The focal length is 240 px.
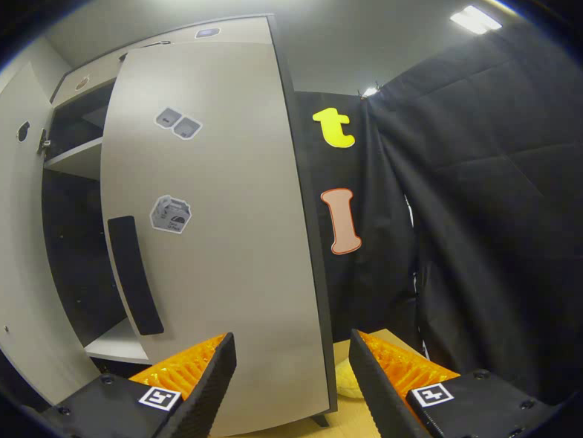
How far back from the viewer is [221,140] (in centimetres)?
27.7

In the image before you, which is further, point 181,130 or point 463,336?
point 463,336

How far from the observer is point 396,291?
1004 mm

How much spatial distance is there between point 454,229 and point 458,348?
1.887 feet

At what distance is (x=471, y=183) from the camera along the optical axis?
2.156ft

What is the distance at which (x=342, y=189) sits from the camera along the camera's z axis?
1.050 meters

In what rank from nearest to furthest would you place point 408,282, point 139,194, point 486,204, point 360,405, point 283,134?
point 139,194 → point 283,134 → point 360,405 → point 486,204 → point 408,282

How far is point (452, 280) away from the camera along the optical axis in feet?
2.565

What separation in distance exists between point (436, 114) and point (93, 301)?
4.293ft

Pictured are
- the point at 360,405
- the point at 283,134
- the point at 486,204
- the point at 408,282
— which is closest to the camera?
the point at 283,134

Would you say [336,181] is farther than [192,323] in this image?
Yes

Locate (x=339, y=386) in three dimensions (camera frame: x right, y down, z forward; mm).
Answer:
(123, 467, 442)

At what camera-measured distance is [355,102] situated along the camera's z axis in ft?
3.857

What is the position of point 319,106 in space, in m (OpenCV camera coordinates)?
(0.147, -0.667, 1.108)

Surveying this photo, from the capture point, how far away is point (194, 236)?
0.265 metres

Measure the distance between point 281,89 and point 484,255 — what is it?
850 mm

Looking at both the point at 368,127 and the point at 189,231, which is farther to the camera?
the point at 368,127

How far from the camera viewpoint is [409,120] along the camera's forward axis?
89.7 centimetres

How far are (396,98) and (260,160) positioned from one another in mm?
1034

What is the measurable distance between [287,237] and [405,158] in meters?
0.930

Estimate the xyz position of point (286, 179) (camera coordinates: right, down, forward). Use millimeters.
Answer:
(-7, -58, 301)

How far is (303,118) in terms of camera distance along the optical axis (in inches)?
41.70

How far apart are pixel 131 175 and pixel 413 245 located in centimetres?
110.1
